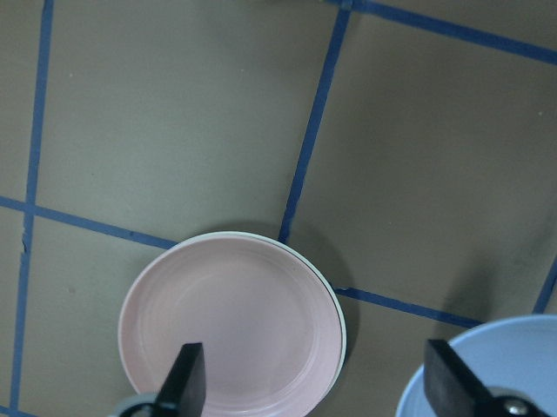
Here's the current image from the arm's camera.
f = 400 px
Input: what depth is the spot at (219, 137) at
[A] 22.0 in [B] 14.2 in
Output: [B] 14.2 in
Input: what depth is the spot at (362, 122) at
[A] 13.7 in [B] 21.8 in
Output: [A] 13.7 in
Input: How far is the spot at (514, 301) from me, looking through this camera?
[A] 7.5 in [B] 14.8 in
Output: [B] 14.8 in
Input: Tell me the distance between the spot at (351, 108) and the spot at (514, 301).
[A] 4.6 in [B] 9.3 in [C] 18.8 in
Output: [B] 9.3 in
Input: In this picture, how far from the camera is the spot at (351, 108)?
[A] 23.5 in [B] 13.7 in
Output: [B] 13.7 in
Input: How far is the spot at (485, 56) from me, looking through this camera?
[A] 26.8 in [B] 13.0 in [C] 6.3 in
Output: [B] 13.0 in
